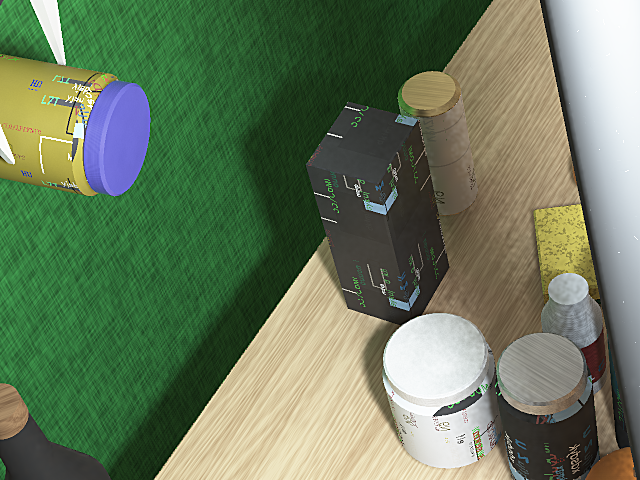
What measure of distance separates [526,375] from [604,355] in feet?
0.49

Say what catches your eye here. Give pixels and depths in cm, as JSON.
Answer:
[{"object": "jar", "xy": [547, 408], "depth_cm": 105.1}, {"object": "box", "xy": [379, 212], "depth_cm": 117.5}]

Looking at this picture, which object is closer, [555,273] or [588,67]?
[588,67]

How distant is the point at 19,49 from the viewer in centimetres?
130.2

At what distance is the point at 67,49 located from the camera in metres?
1.36

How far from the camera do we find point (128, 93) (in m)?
1.00

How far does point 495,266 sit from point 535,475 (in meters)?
0.24

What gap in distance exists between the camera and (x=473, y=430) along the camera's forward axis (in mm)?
1155

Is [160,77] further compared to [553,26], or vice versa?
[160,77]

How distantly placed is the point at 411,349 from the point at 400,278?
0.322ft

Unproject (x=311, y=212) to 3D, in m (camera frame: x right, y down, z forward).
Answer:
(-0.010, -0.033, 1.833)

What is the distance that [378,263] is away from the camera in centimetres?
123.2

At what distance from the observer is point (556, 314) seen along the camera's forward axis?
114.9 cm

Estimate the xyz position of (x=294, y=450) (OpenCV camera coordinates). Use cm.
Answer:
(-2.0, 16.9, 123.2)

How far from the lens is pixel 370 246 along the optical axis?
121.9 cm

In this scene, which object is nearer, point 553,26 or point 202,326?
point 553,26

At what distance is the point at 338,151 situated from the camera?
1176 millimetres

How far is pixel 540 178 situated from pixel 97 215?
16.65 inches
